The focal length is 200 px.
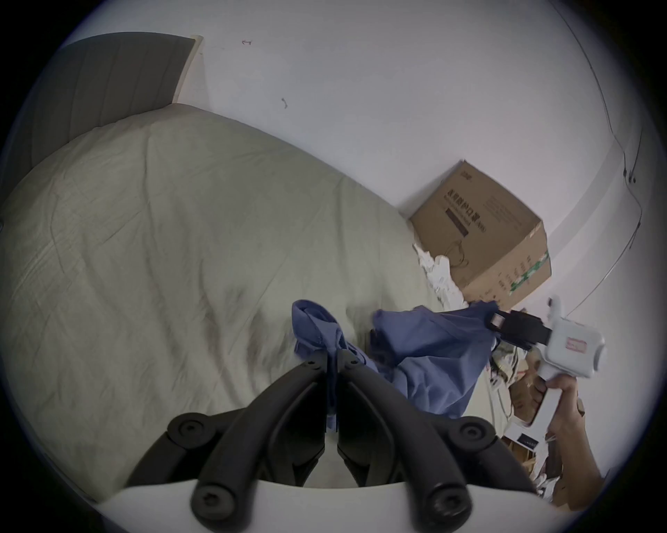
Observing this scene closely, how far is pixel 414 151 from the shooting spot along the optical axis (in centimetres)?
85.6

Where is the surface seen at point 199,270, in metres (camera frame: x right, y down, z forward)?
(-0.184, 0.004, 0.233)

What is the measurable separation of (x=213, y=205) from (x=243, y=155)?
0.283 m

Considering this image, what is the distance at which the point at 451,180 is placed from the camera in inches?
35.74

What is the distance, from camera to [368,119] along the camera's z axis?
75.3 centimetres

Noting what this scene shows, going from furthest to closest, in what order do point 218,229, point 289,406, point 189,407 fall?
point 218,229
point 189,407
point 289,406

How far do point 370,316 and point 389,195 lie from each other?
0.880 metres

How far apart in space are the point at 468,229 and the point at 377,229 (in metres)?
0.444

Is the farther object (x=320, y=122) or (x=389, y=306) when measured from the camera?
(x=320, y=122)

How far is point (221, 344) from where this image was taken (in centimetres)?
19.6

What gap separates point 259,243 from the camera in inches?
12.91

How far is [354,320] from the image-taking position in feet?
1.126

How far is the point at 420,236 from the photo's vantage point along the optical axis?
1.001 m

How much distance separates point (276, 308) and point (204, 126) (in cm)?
73.1

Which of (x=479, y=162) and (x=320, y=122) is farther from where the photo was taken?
(x=479, y=162)

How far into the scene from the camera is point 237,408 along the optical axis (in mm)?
160

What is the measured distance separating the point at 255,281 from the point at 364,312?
0.210 meters

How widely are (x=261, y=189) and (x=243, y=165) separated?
0.123 m

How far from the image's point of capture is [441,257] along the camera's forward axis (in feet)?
2.438

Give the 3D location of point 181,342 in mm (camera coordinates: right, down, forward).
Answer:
(-171, 84, 168)

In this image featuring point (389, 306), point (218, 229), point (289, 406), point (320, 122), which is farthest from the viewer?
point (320, 122)

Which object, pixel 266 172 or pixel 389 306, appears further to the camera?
pixel 266 172

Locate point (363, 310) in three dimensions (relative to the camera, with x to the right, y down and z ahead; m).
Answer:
(0.058, 0.084, 0.372)
